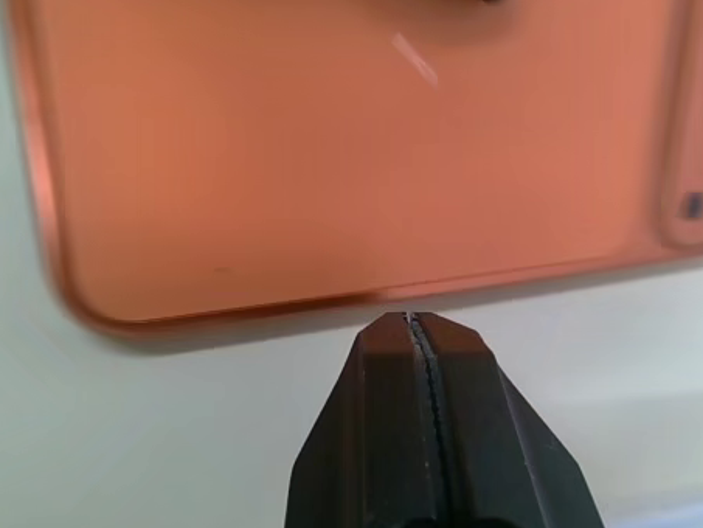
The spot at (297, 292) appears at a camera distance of 0.14 metres.
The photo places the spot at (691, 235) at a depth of 0.19 metres.
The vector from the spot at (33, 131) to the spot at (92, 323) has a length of 0.04 metres.
